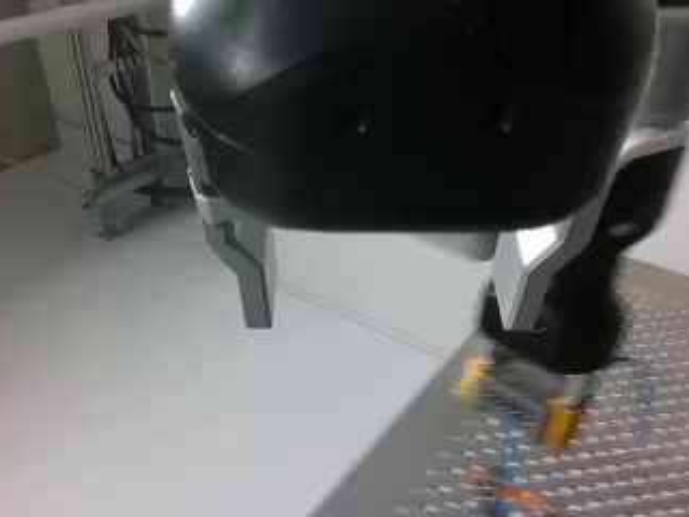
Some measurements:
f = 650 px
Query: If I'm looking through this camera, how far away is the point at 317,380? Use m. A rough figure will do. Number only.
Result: 1.57
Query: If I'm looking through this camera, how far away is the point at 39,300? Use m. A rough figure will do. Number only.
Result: 1.79
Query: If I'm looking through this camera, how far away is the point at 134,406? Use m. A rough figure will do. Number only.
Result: 1.48
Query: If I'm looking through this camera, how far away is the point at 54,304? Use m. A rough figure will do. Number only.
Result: 1.78
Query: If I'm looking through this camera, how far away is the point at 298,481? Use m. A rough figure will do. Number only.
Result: 1.33
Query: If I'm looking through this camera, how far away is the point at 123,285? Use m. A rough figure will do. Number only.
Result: 1.86
